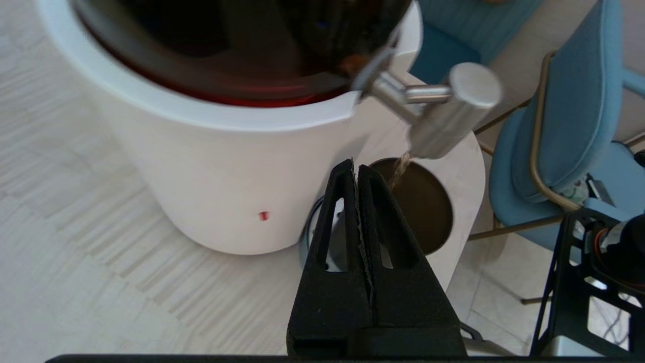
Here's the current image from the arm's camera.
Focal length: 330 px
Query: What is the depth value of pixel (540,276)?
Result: 129.4 centimeters
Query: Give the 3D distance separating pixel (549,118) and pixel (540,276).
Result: 78.3 centimeters
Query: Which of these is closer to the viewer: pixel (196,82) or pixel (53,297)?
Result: pixel (196,82)
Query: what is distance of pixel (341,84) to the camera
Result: 16.8 centimeters
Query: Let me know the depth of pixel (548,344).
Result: 44.0 centimeters
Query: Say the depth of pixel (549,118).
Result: 79.9 centimeters
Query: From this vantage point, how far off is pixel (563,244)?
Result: 51.0 centimeters
